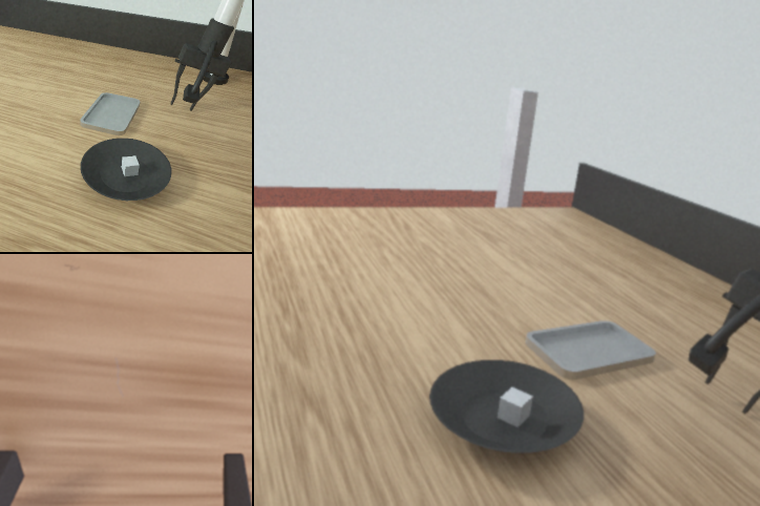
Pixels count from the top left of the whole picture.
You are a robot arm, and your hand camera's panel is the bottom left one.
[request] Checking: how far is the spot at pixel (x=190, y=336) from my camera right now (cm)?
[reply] 10.3 cm.
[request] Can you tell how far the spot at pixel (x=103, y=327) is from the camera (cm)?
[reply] 10.0 cm.
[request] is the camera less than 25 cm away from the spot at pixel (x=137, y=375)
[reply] Yes.
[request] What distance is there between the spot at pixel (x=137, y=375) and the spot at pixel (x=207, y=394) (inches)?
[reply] 0.8 in.
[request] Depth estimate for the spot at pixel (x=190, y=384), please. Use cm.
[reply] 11.2 cm.
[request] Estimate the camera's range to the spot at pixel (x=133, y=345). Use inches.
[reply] 4.1 in.
